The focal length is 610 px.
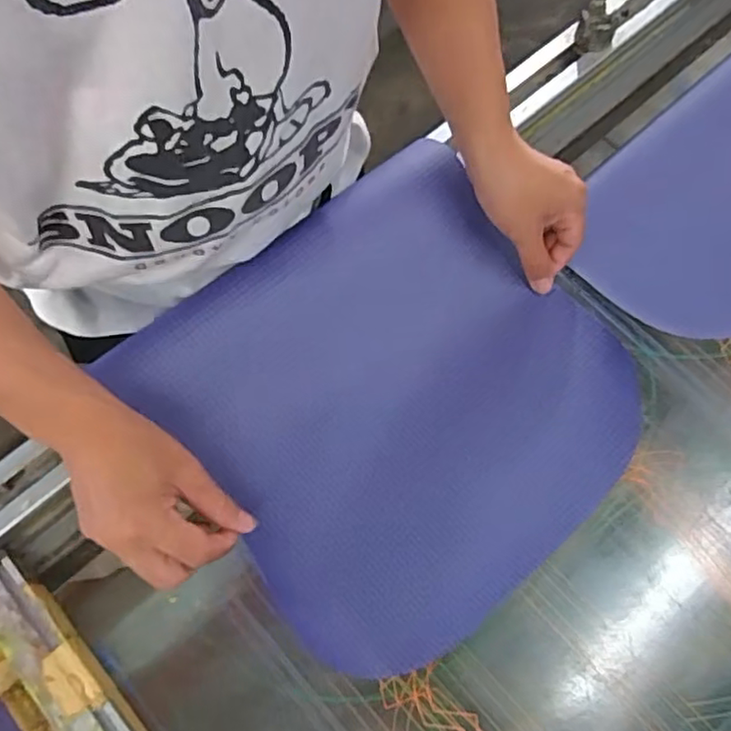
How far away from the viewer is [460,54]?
18.01 inches

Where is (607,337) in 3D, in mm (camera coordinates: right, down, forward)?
(216, -24, 542)

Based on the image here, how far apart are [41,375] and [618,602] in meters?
0.447

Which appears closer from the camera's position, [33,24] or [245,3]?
[33,24]

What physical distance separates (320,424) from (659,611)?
31.2cm

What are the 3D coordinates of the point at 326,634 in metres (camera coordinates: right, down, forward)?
(-0.030, 0.208, 0.461)

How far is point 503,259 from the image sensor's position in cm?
57.4

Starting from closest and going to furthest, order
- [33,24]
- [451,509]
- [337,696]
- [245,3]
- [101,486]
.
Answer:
[33,24], [245,3], [101,486], [337,696], [451,509]

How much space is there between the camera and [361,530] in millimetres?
495

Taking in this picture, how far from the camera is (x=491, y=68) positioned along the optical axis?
46.3cm

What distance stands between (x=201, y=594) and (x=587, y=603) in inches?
11.99

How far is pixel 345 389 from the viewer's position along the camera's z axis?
0.529 m

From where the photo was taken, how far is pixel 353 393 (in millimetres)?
529

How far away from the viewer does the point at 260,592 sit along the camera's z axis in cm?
47.5

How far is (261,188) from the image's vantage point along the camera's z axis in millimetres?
395

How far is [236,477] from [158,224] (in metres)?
0.210

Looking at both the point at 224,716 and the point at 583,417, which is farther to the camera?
the point at 583,417

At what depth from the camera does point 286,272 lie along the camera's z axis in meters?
0.531

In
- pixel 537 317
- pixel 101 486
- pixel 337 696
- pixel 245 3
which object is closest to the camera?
pixel 245 3

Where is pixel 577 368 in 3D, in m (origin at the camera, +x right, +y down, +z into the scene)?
(0.187, 0.004, 0.536)

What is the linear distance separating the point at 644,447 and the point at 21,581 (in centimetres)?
50.9

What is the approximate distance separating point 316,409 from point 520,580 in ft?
0.714
